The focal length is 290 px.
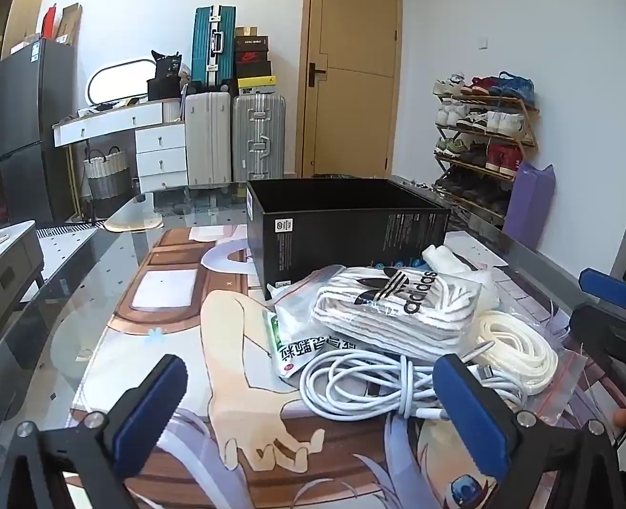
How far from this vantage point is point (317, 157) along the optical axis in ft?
8.283

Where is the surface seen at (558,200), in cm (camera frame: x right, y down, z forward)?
(131.5, -31.6, 114.3)

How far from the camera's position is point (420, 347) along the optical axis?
13.8 cm

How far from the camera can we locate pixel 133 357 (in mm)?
163

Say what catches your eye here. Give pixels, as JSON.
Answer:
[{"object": "white cable", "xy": [360, 383]}]

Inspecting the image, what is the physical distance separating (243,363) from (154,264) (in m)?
0.173

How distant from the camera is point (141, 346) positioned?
0.174 metres

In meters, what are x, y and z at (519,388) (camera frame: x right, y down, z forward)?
(0.135, 0.085, 0.141)

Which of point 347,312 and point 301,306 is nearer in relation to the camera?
point 347,312

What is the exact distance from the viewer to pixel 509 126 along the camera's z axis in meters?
1.183

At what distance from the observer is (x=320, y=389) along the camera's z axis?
6.13 inches

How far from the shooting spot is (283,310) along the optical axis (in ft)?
0.601

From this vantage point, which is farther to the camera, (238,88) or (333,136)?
(333,136)

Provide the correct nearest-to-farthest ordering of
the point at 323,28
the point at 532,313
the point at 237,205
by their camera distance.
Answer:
the point at 532,313
the point at 237,205
the point at 323,28

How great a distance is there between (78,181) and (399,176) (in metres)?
2.825

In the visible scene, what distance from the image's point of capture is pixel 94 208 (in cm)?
164.5

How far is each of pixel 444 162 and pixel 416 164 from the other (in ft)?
1.556

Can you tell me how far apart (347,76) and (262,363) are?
8.739ft
